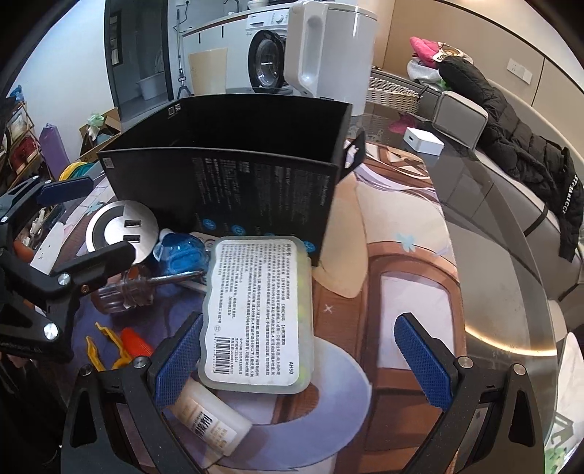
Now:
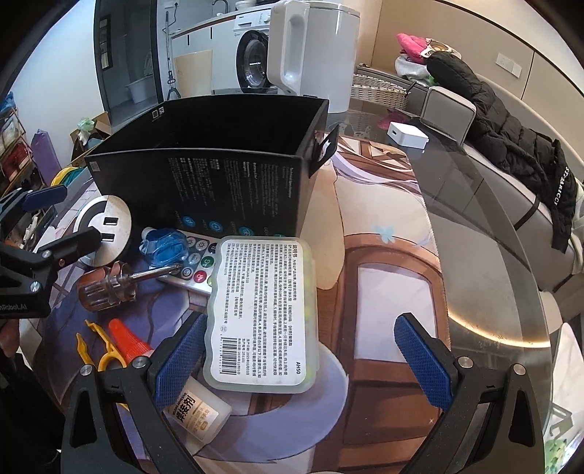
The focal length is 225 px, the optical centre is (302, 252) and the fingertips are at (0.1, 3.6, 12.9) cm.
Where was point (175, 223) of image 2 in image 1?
[194, 225]
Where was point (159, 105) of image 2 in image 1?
[175, 102]
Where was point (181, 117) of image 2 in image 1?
[198, 115]
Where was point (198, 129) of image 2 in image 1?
[215, 128]
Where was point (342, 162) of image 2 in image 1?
[363, 167]
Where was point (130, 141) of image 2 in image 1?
[142, 138]
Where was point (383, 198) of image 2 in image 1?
[403, 205]
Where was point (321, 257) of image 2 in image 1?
[344, 265]
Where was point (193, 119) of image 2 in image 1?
[211, 117]
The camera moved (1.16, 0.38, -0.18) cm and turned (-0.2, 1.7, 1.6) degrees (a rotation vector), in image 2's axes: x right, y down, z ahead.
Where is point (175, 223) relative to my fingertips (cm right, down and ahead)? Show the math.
Match in image 1: (194, 225)
Lens distortion: too large to triangulate
Estimated depth ≈ 13.9 cm
Right of the camera ≈ -9.0 cm
Down from the camera ≈ -2.1 cm
Offset = (right, down, depth) - fingertips = (-9.0, -2.1, 13.9) - (0.1, 3.6, 12.9) = (-9.1, -5.7, 1.0) cm
Between the fingers? no
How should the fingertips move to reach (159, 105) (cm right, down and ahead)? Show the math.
Match in image 1: (175, 102)
Lens distortion: too large to triangulate
Estimated depth ≈ 15.9 cm
Right of the camera ≈ -14.9 cm
Down from the camera ≈ -15.3 cm
Offset = (right, down, depth) - fingertips = (-14.9, -15.3, 15.9) - (0.1, 3.6, 12.9) = (-15.0, -18.9, 3.0) cm
Between the fingers? no
